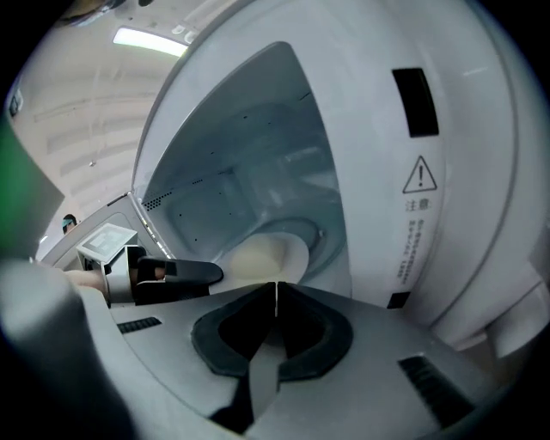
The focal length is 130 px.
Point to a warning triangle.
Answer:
(421, 177)

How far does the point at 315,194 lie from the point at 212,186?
0.262 m

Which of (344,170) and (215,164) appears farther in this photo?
(215,164)

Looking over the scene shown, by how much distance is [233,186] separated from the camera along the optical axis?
14.05 inches

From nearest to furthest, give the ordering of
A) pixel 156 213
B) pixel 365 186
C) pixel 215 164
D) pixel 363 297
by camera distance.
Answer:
1. pixel 365 186
2. pixel 363 297
3. pixel 156 213
4. pixel 215 164

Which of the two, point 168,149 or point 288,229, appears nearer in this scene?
point 168,149

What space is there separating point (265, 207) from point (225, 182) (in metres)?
0.140

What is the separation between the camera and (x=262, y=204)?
0.405 meters

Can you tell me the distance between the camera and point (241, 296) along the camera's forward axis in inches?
2.78

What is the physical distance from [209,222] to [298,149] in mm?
267

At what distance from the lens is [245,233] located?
1.158 feet

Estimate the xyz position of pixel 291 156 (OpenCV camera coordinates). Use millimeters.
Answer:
(35, -149, 294)

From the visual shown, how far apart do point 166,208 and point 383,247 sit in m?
0.299

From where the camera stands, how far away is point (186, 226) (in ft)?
0.768

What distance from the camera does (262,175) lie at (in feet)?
1.163

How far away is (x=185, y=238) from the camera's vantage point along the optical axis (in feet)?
0.746

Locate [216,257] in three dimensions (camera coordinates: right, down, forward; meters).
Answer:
(-0.138, 0.089, 0.277)

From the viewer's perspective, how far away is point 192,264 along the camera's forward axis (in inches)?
5.83
